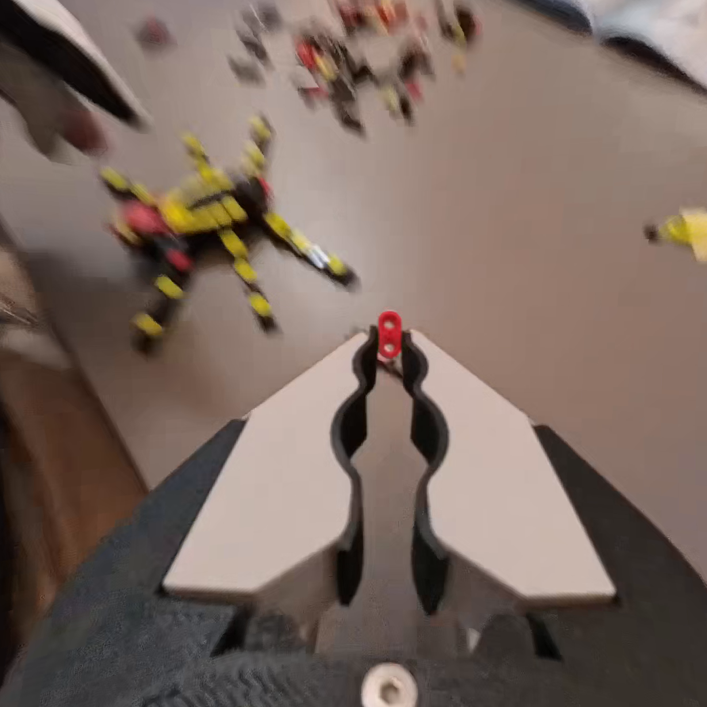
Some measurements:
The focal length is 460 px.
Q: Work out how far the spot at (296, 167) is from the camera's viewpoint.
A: ~305 mm.
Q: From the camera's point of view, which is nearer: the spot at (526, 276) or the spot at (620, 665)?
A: The spot at (620, 665).
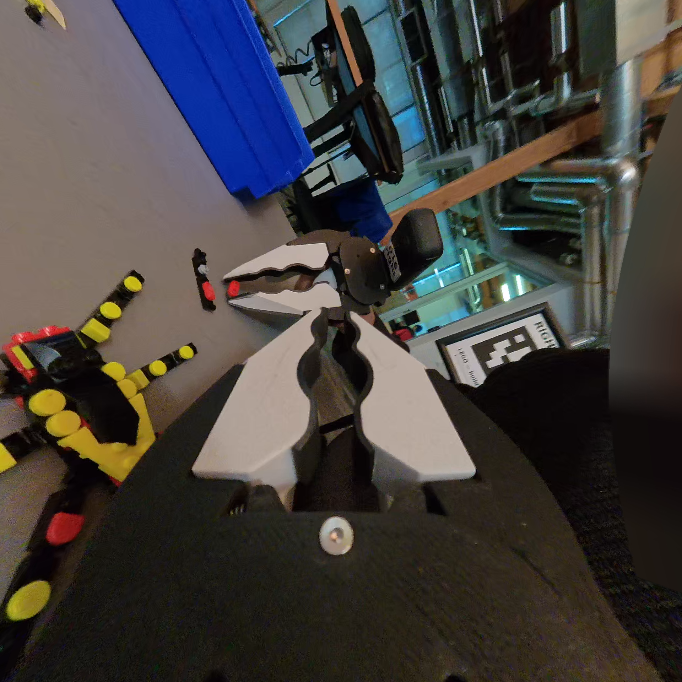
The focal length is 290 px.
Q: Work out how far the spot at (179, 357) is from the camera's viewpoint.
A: ~167 mm.
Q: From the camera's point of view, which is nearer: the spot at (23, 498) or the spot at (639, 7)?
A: The spot at (23, 498).
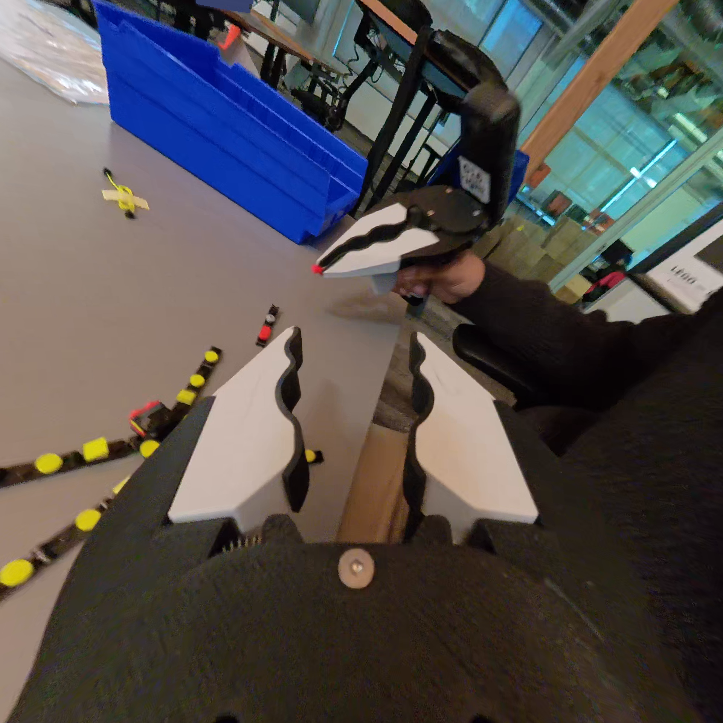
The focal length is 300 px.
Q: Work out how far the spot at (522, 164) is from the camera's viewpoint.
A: ~2019 mm.
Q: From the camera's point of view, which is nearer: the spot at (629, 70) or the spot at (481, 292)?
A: The spot at (481, 292).
